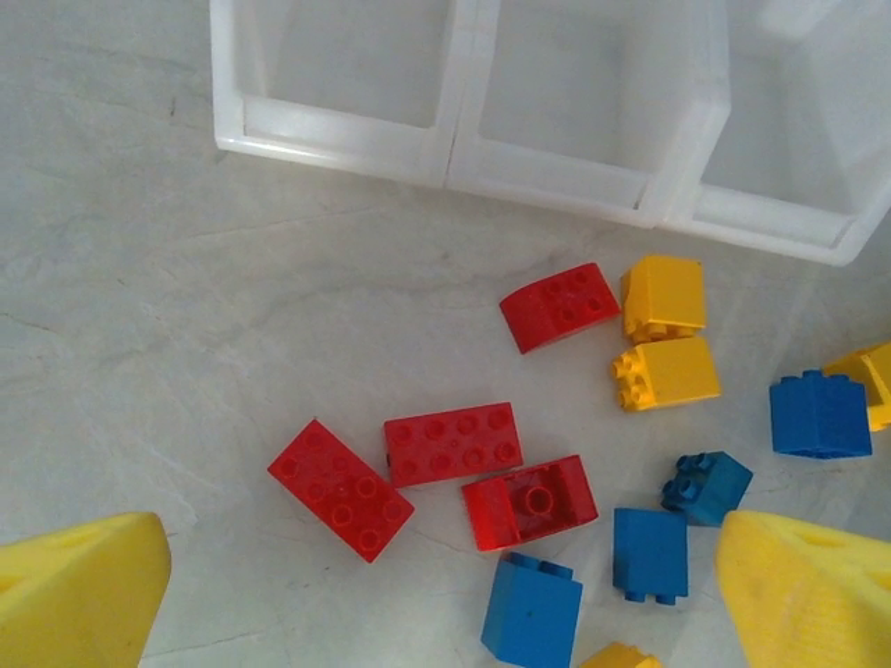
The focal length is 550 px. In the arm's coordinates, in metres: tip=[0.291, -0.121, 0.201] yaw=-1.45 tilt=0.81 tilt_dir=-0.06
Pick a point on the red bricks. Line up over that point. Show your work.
Red bricks: pixel (453, 446)
Spot straight below the gripper: (375, 533)
Gap right in the picture ~ 0.036 m
Gap up in the picture ~ 0.039 m
Picture right, in the arm's axes = (cos(yaw), sin(yaw)) = (cos(-1.45), sin(-1.45)) = (0.121, -0.993)
Picture up, in the arm's axes = (-sin(yaw), cos(yaw)) = (0.993, 0.121)
Move = gap right * picture right + gap up * picture up = 0.036 * (0.121, -0.993) + 0.039 * (0.993, 0.121) = (0.043, -0.031) m
New position = tip + move = (0.291, -0.121) + (0.043, -0.031) = (0.334, -0.152) m
Distance to move = sqrt(0.043**2 + (-0.031)**2) = 0.053 m
Lined up before the move (within 0.02 m)? 0.053 >= 0.02, so no
